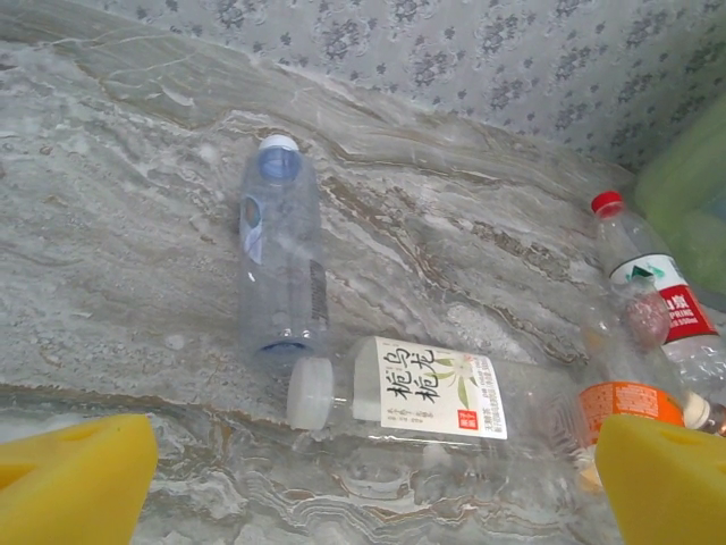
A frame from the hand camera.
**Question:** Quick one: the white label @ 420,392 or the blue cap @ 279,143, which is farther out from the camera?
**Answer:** blue cap

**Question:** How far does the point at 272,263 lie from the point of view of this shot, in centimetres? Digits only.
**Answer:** 26.7

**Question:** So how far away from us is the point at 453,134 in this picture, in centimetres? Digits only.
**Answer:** 53.7

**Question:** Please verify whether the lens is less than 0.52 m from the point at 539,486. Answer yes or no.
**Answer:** Yes

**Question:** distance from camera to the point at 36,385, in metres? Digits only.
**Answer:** 0.227

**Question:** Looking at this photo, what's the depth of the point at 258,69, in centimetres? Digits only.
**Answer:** 45.8

